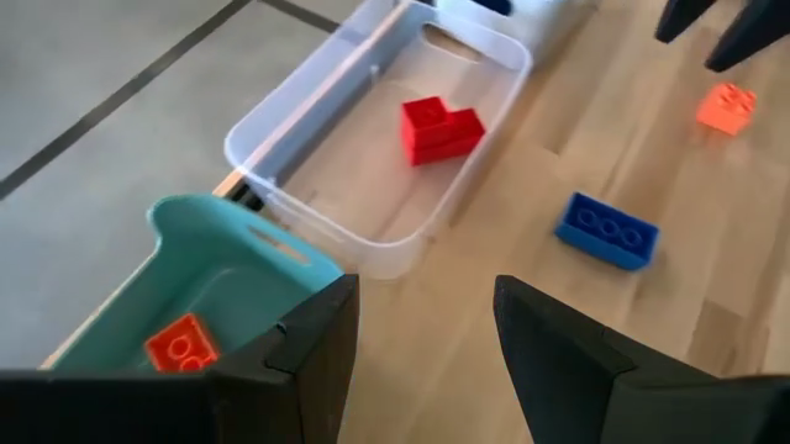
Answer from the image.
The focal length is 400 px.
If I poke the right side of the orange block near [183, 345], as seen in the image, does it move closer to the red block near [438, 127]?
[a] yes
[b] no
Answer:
[b]
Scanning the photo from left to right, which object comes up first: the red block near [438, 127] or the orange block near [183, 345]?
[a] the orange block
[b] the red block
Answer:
[a]
